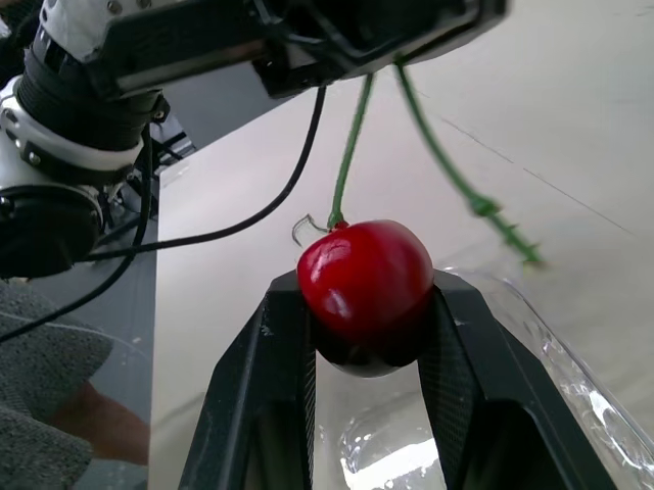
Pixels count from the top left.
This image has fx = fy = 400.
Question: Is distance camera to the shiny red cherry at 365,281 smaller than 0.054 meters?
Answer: No

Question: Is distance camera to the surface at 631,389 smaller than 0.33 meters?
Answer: Yes

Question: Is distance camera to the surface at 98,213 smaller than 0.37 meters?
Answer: Yes

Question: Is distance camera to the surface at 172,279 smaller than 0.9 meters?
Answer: Yes

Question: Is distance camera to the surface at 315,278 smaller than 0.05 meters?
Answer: No

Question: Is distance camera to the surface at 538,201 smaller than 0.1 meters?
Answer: No

